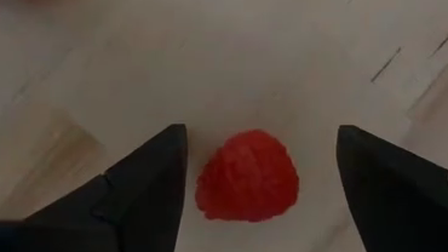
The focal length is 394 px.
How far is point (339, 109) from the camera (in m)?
0.121
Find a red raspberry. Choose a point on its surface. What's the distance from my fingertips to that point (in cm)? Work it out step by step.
Where the fingertips would meet: at (263, 147), depth ≈ 11.0 cm
Red raspberry: at (249, 175), depth ≈ 10.3 cm
Forward = object depth - fingertip depth = 10.3 - 11.0 = -0.7 cm
Right of the fingertips ≈ -0.4 cm
Down from the fingertips ≈ 0.6 cm
Total distance = √(forward² + right² + down²) = √((-0.7)² + (-0.4)² + 0.6²) = 1.0 cm
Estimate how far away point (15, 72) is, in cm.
10.3
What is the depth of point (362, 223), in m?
0.091
